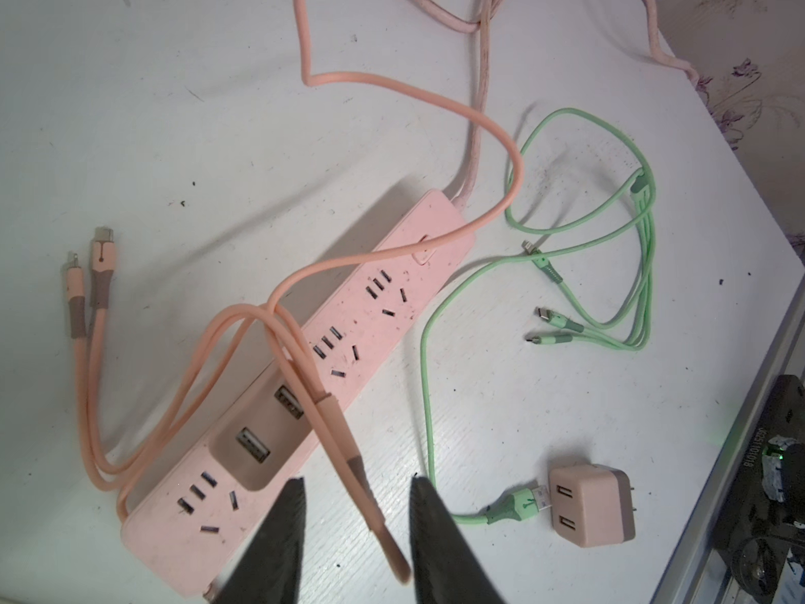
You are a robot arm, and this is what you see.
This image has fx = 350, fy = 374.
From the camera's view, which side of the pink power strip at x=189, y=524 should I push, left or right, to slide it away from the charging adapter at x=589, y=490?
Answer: Right.
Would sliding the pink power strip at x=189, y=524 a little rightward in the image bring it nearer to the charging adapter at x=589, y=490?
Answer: Yes.
